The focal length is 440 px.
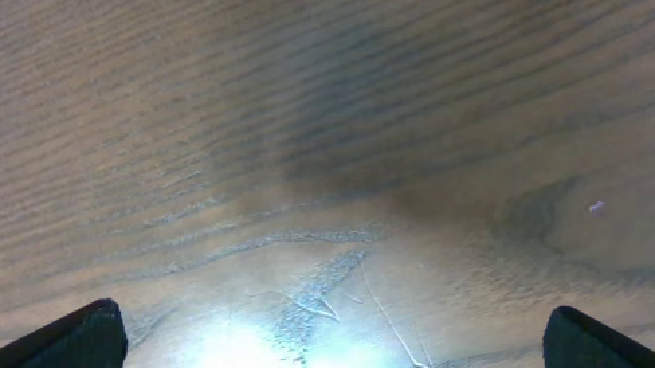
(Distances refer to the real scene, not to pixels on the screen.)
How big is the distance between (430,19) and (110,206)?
143 mm

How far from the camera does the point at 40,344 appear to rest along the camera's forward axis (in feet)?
0.236

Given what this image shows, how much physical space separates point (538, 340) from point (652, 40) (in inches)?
4.41

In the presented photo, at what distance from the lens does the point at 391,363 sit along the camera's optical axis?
0.521ft

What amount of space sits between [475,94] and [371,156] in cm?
4.4

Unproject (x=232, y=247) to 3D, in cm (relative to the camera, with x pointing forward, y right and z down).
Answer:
(16.7, -3.6, 2.4)

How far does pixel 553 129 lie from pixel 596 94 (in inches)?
0.75

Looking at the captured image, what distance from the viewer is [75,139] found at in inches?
6.92

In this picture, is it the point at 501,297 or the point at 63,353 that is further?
the point at 501,297

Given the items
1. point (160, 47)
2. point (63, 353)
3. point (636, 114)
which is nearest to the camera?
point (63, 353)

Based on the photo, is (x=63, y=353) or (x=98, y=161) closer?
(x=63, y=353)

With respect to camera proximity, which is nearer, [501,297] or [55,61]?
[501,297]

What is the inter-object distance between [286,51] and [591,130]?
0.114m

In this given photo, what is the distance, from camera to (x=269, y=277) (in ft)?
0.541

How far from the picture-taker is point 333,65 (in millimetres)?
163

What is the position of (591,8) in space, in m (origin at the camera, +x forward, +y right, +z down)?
(0.152, 0.094, -0.062)

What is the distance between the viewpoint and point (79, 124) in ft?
0.576

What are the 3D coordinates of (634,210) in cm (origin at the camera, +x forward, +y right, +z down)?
(14.9, 10.7, 0.9)

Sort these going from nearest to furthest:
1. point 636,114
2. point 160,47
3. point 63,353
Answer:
point 63,353
point 636,114
point 160,47

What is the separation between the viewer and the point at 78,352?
0.080 metres

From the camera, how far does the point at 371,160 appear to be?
16.1 cm

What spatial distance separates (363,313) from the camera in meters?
0.160

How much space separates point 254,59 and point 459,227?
0.099m
